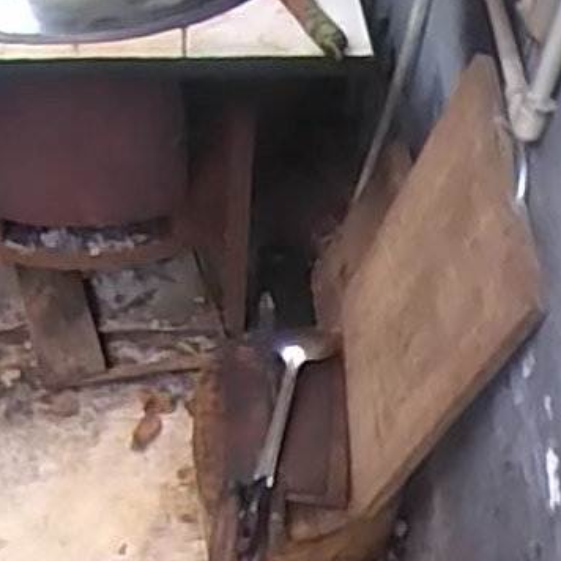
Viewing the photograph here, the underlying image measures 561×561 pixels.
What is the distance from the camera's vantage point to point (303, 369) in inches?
49.62

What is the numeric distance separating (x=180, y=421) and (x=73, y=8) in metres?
0.656

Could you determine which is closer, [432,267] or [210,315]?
[432,267]

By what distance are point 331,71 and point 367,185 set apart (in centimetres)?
34.2

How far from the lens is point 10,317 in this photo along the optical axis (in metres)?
1.604

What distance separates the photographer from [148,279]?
1.643 m

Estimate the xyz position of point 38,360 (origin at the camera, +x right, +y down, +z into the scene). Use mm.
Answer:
(-372, 121, 1519)

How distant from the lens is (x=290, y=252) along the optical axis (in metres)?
1.631

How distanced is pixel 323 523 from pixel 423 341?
27.7 cm

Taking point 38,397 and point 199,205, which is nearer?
point 199,205

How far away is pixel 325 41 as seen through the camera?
1047mm

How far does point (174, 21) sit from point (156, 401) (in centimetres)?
64.4

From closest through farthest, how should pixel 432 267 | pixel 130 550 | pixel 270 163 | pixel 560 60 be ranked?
pixel 560 60 < pixel 432 267 < pixel 130 550 < pixel 270 163

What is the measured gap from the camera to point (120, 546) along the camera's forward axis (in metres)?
1.391

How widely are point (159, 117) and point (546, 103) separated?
0.488 m

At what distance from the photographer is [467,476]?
1.099 metres

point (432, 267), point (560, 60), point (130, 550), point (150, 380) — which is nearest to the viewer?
point (560, 60)

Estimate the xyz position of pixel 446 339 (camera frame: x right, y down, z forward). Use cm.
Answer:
(17.0, 6.0, 101.2)

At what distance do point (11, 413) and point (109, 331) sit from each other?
20.0cm

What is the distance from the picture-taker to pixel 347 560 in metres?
1.318

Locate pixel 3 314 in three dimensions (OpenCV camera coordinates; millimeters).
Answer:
(-451, 54, 1603)

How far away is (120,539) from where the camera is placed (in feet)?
4.578

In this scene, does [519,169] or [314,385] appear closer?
[519,169]
